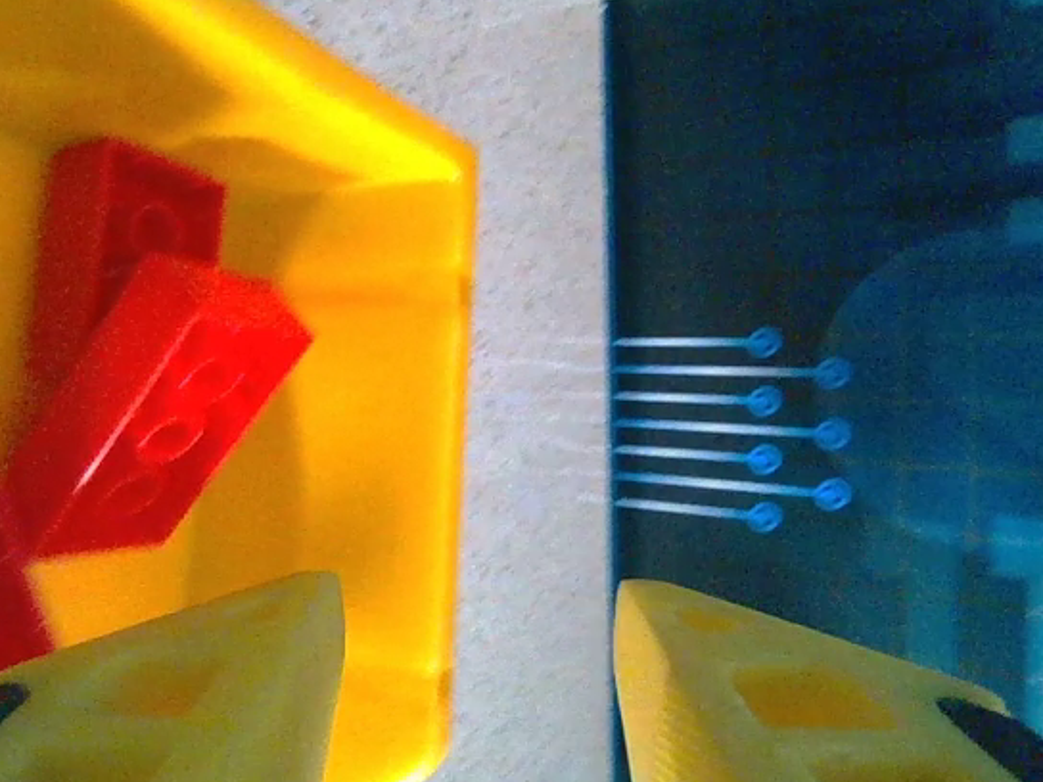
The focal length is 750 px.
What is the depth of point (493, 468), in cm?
34.6
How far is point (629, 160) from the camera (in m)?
0.503
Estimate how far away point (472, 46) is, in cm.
32.8
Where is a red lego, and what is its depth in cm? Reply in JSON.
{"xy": [125, 204], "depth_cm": 15.5}
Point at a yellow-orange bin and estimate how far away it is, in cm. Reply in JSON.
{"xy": [35, 25], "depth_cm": 10.4}
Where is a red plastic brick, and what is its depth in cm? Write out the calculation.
Pixel: (181, 367)
Edge pixels: (43, 554), (243, 278)
Span in the image = sqrt((243 - 43)^2 + (554 - 278)^2) = 341 px
Actual span: about 6.2 cm
Distance from the camera = focal length * actual span / span in the image = 750 * 6.2 / 341 = 13.6 cm
